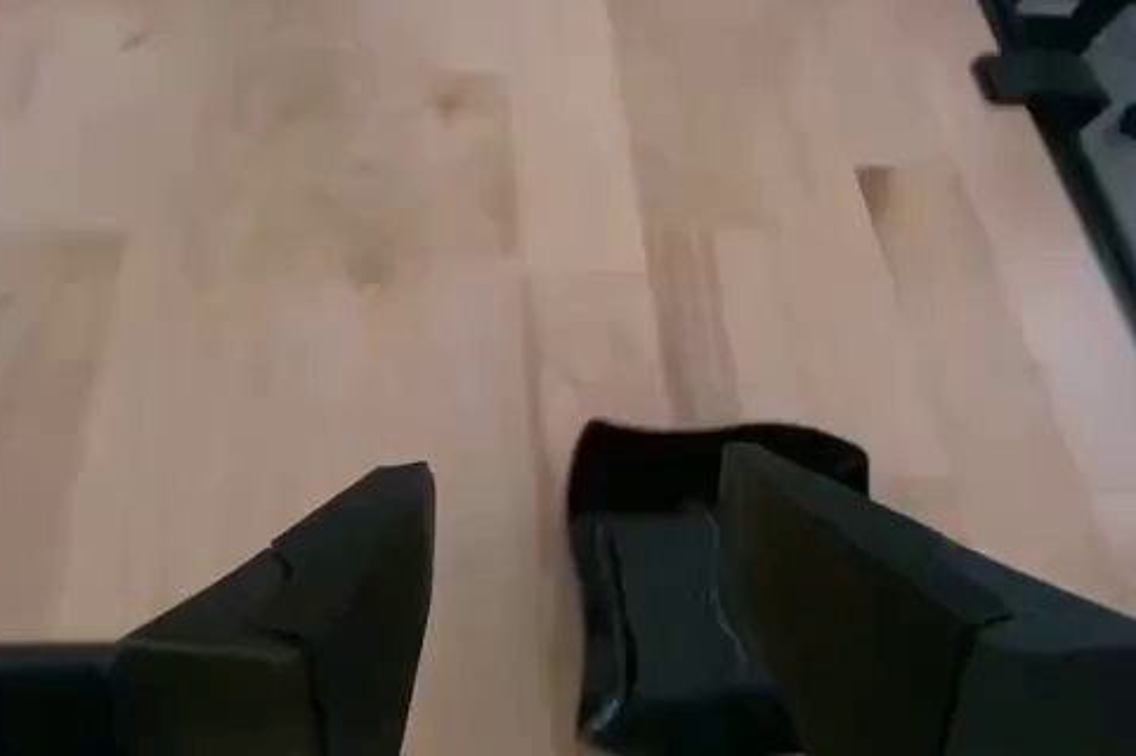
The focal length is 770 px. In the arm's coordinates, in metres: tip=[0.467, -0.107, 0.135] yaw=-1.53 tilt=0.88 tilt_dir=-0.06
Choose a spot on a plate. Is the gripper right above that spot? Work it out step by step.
Plate: pixel (671, 591)
Going straight down, the gripper lands at: (483, 626)
Offset right in the picture ~ 0.048 m
Offset up in the picture ~ 0.006 m
Picture right, in the arm's axes = (cos(yaw), sin(yaw)) = (cos(-1.53), sin(-1.53)) = (0.041, -0.999)
Picture up, in the arm's axes = (-sin(yaw), cos(yaw)) = (0.999, 0.041)
Move = offset right * picture right + offset up * picture up = 0.048 * (0.041, -0.999) + 0.006 * (0.999, 0.041) = (0.008, -0.048) m
Target = tip + move = (0.467, -0.107) + (0.008, -0.048) = (0.475, -0.155) m
Distance to move = sqrt(0.008**2 + (-0.048)**2) = 0.049 m
Lined up (within 0.02 m)? 0.049 >= 0.02, so no
